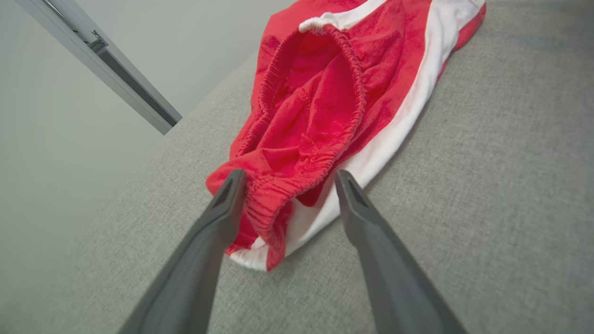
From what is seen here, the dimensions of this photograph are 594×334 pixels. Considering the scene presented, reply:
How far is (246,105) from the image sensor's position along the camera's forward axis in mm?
255

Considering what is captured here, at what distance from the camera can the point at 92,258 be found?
210mm

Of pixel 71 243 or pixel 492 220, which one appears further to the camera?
pixel 71 243

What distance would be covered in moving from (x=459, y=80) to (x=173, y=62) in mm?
620

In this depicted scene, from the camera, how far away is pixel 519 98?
0.139 m

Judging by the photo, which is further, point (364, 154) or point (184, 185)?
point (184, 185)

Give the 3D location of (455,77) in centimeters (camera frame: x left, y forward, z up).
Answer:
(-11.7, 16.4, 6.6)

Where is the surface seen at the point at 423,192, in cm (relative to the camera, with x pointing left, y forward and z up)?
(-7.0, 12.7, -1.4)

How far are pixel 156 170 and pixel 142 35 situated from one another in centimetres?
43.3

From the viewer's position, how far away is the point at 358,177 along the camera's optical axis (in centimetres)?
13.8

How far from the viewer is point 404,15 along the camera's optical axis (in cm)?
17.0

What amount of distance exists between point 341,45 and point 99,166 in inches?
23.87

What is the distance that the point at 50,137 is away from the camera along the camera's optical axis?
438mm

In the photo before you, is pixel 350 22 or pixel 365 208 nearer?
pixel 365 208

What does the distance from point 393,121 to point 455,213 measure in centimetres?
6.4

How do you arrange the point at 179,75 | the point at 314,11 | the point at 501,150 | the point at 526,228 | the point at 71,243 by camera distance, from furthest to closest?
the point at 179,75, the point at 71,243, the point at 314,11, the point at 501,150, the point at 526,228

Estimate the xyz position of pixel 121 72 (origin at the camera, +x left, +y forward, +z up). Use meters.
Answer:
(0.396, 0.502, 0.213)

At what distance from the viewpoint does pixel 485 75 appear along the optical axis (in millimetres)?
157

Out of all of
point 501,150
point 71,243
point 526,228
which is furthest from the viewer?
point 71,243

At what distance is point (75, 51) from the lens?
0.430 meters

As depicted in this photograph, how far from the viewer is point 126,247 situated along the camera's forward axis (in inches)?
7.66

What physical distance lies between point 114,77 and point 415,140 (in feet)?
2.041

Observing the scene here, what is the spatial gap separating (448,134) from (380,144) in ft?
0.141
